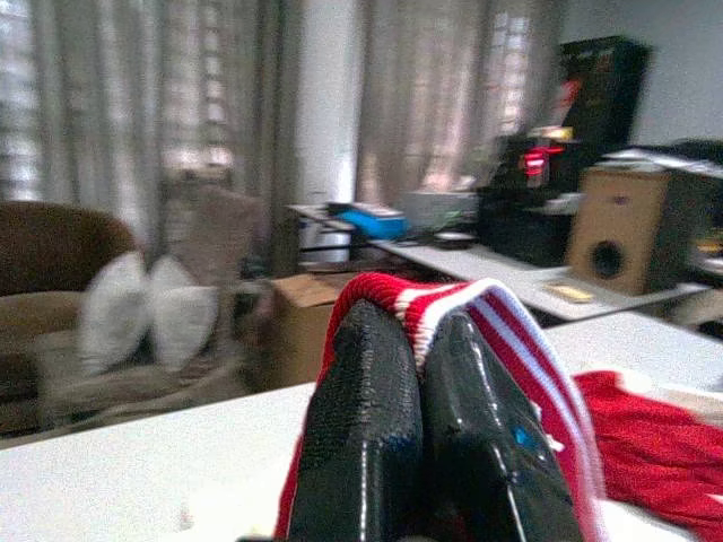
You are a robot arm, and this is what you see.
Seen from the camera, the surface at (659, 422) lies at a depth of 0.57 m.
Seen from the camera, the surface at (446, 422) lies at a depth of 0.06 m.
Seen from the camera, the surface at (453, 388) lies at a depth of 0.06 m.
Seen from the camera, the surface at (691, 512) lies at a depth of 0.45 m.
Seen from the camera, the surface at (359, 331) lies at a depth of 0.07 m.
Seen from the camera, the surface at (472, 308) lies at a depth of 0.09 m.
